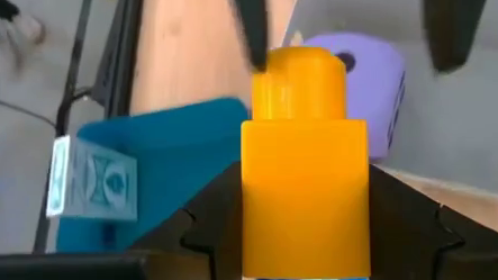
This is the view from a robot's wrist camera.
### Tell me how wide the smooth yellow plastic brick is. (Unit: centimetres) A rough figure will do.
3

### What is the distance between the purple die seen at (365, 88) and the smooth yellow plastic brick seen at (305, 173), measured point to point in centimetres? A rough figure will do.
17

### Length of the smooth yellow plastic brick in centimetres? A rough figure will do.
6

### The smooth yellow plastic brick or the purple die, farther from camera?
purple die

